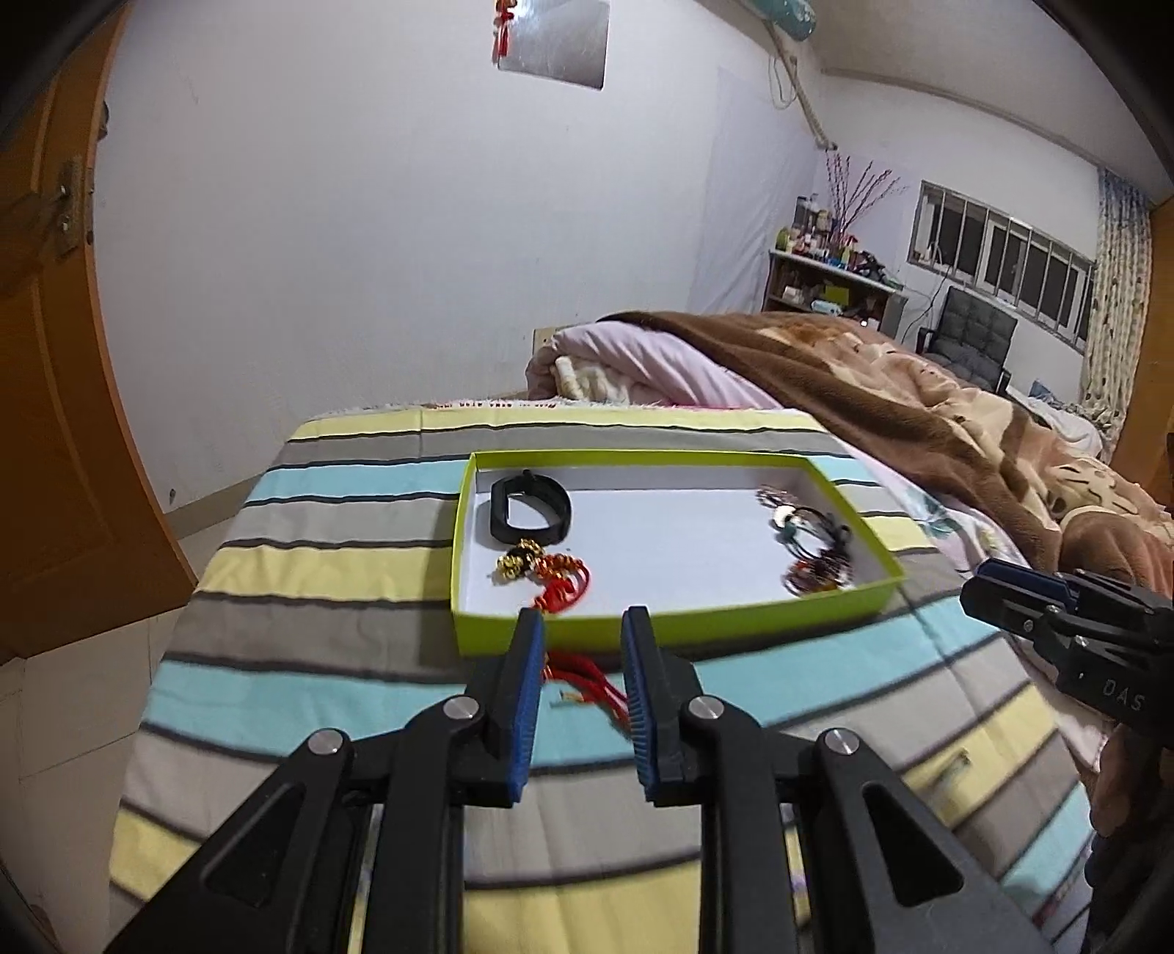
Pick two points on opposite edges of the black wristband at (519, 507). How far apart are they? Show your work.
Real size ≈ 5.3 cm
Endpoints: (490, 506), (570, 509)
Size in the image = √((570 - 490)² + (509 - 506)²) = 80 px
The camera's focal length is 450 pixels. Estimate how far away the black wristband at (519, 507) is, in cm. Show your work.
Distance from the camera = focal length · real size / size in the image = 450 · 5.3 / 80 = 29.8 cm
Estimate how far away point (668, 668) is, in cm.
9.2
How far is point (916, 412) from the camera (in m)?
0.622
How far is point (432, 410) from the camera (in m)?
0.426
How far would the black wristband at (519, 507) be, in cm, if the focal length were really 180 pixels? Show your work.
Distance from the camera = focal length · real size / size in the image = 180 · 5.3 / 80 = 11.9 cm
